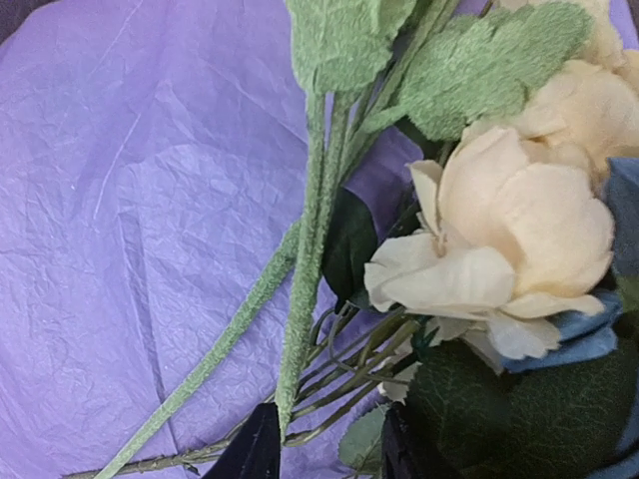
Less than 0.06m from the camera: is that where the point at (247, 216) is? Write 1 for yes and 0 for no.

0

For this image, is the camera closer to the point at (83, 277) or not, when compared with the point at (485, 336)? Write 1 for yes and 0 for no.

0

What depth does the camera see the point at (121, 412) at? Report lengths in m. A rough figure will do.

Around 0.15m.

Is the point at (306, 12) or is the point at (343, 281) the farther one from the camera?

The point at (343, 281), I'd say.

At what distance from the camera does the point at (318, 186) appear? Report lengths in m. A rough figure will do.

Estimated at 0.10m.

